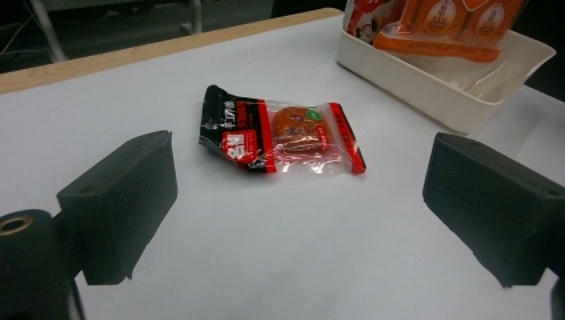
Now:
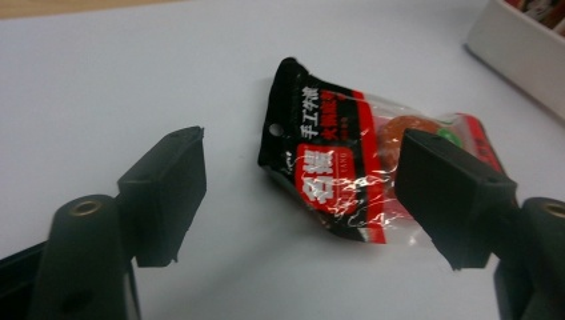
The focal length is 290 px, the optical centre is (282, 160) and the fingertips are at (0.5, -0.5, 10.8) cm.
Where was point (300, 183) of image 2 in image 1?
[226, 151]
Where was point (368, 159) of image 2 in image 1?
[265, 134]
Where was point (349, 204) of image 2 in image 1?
[255, 158]
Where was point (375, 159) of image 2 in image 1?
[269, 134]
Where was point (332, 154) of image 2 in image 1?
[244, 134]
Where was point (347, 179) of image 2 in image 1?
[252, 146]
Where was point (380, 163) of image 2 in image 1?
[272, 135]
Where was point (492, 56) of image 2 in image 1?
[352, 66]
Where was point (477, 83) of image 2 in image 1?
[345, 83]
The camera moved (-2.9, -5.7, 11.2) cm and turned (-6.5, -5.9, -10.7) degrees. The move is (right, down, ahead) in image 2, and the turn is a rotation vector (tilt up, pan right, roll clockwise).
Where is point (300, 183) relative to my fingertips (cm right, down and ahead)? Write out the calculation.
Same point in image 1: (226, 151)
Lens distortion: small
Corrected for the turn = (226, 151) rotated by (6.5, 5.9, 10.7) degrees = (262, 111)
Parallax in y = 111 - 183 = -72 px
Pixels from centre = 111 - 160 = -49 px
Depth = (focal length * move down - pixels from centre * move ahead) / parallax = (290 * (-5.7) - (-49) * 11.2) / (-72) = (-1653 - (-548.8)) / (-72) = -1104.2 / (-72) = 15.3 cm
Right of the camera = (x - centre x) * depth / focal length = (300 - 282) * 15.3 / 290 = 0.9 cm
Down from the camera = (y - centre y) * depth / focal length = (183 - 160) * 15.3 / 290 = 1.2 cm
Offset = (right, down, depth) - fingertips = (0.9, 1.2, 15.3) - (0.5, -0.5, 10.8) = (0.4, 1.7, 4.5) cm
Between the fingers? no
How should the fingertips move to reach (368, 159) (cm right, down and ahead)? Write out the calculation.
Same point in image 1: (265, 134)
Lens distortion: small
Corrected for the turn = (265, 134) rotated by (6.5, 5.9, 10.7) degrees = (303, 101)
Parallax in x = 303 - 368 = -65 px
Pixels from centre = 303 - 282 = 21 px
Depth = (focal length * move right - pixels from centre * move ahead) / parallax = (290 * (-2.9) - 21 * 11.2) / (-65) = (-841 - 235.2) / (-65) = -1076.2 / (-65) = 16.6 cm
Right of the camera = (x - centre x) * depth / focal length = (368 - 282) * 16.6 / 290 = 4.9 cm
Down from the camera = (y - centre y) * depth / focal length = (159 - 160) * 16.6 / 290 = -0.1 cm
Offset = (right, down, depth) - fingertips = (4.9, -0.1, 16.6) - (0.5, -0.5, 10.8) = (4.4, 0.4, 5.8) cm
Between the fingers? no
